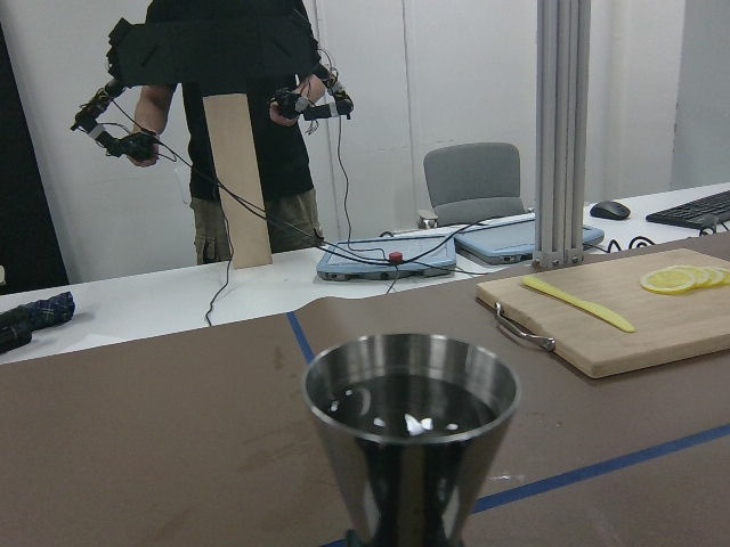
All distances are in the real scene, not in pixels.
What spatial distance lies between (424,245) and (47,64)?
182.3cm

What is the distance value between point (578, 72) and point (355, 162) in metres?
1.97

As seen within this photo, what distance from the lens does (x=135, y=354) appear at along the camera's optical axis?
0.61 metres

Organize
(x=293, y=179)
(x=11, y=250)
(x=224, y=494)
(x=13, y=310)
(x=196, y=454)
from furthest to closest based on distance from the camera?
(x=11, y=250) > (x=293, y=179) > (x=13, y=310) > (x=196, y=454) > (x=224, y=494)

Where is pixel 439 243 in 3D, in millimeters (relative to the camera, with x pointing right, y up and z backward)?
(169, 76, -1213)

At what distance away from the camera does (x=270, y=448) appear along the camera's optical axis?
42.2cm

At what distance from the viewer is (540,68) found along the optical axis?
694 millimetres

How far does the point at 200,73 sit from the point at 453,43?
1.80 metres

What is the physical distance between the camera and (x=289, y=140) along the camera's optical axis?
1.52m

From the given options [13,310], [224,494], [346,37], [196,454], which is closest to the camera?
[224,494]

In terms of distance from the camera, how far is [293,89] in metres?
1.46

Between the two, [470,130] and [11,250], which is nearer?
[11,250]

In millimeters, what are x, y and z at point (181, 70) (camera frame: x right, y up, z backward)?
(-387, 436, -1118)

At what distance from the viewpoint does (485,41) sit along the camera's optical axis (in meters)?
2.64

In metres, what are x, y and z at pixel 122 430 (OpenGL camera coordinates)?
(-0.213, -0.135, -0.465)

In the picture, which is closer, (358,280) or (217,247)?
(358,280)

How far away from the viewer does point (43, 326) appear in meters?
0.99

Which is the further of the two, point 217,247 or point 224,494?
point 217,247

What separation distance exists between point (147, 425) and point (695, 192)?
1711mm

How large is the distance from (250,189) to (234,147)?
0.10m

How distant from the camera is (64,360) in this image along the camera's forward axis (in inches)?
24.19

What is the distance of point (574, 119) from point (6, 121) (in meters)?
2.12

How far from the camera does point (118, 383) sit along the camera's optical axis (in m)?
0.55
